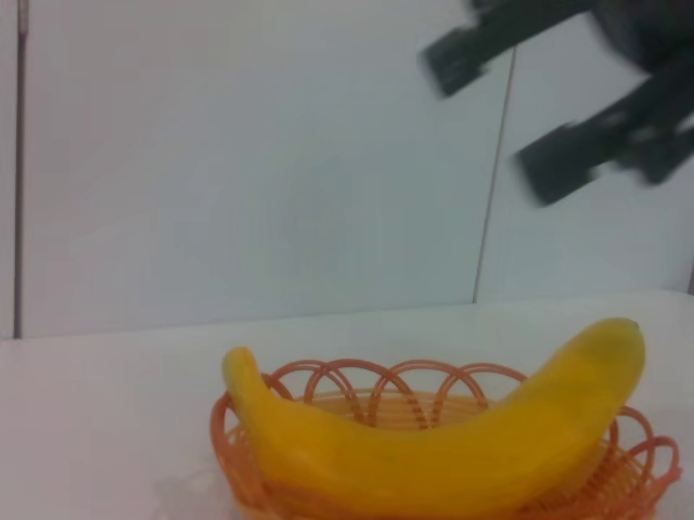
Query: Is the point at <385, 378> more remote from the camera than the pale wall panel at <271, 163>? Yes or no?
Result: No.
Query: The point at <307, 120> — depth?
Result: 0.505 metres.
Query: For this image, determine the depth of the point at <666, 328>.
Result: 0.650 metres.
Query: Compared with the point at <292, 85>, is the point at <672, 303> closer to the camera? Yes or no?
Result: No.
